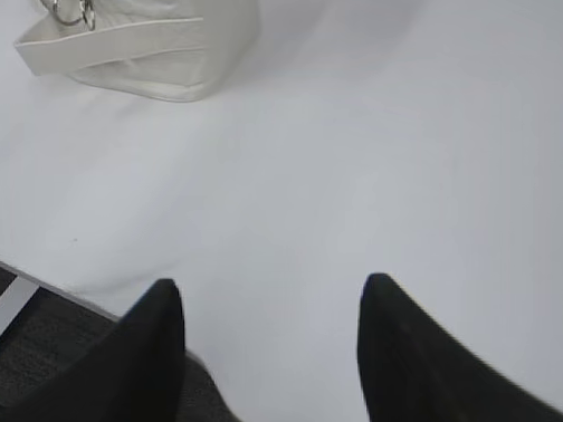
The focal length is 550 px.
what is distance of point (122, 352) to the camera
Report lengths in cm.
8.8 centimeters.

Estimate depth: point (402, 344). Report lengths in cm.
Estimated at 9.0 centimeters.

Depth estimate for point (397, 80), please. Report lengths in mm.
It's 466 millimeters away.

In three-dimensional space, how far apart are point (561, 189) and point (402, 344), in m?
About 0.332 meters, straight-line.

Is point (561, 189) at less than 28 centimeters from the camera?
no

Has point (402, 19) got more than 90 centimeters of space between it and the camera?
no

